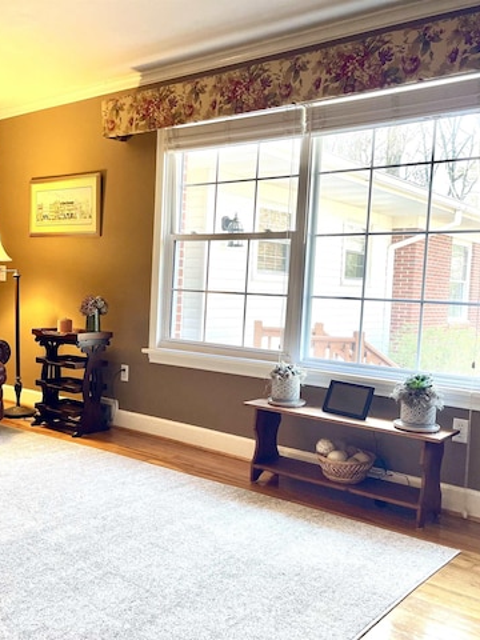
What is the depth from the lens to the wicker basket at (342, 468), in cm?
308.4
